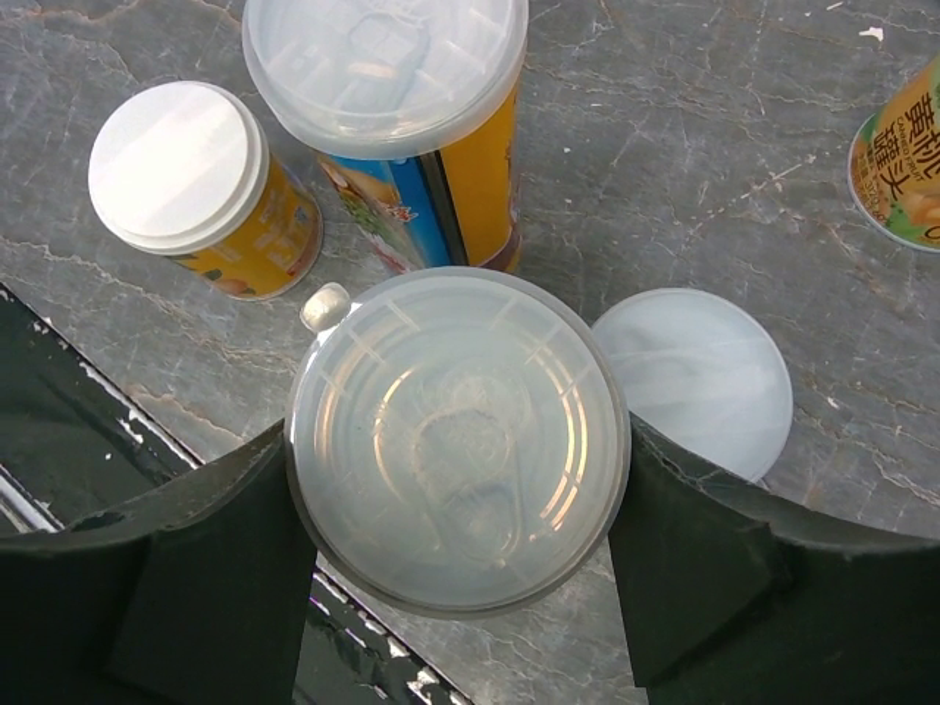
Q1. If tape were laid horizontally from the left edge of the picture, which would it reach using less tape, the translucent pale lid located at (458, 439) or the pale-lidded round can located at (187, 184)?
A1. the pale-lidded round can

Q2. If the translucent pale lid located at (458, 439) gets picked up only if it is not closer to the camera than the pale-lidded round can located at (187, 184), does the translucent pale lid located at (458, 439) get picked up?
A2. no

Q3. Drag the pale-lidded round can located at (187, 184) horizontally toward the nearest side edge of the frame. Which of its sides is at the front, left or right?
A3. left

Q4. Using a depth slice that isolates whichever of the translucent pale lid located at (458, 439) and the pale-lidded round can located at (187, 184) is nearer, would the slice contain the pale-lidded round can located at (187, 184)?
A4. no

